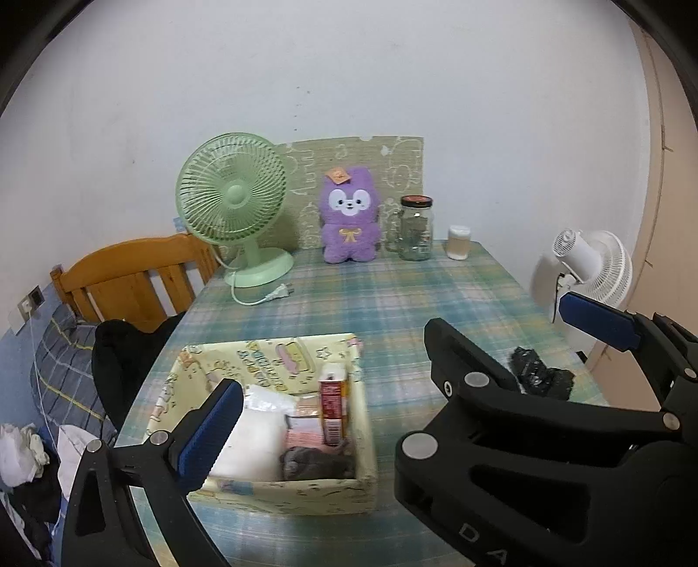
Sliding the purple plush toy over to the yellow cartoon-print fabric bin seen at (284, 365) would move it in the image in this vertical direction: down.
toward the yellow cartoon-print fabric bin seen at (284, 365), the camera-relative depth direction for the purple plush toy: closer
